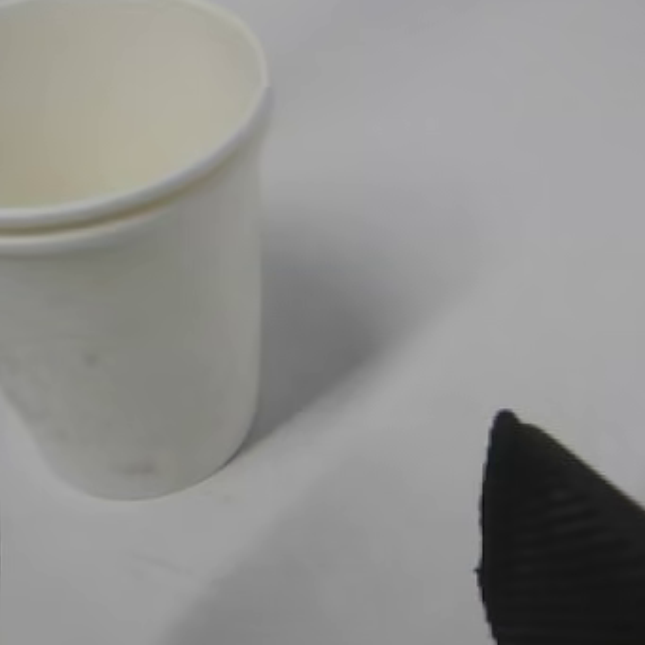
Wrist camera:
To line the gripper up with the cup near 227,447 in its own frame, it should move 0.1 centimetres to the left and 4.1 centimetres down.
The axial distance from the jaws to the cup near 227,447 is 7.1 centimetres.
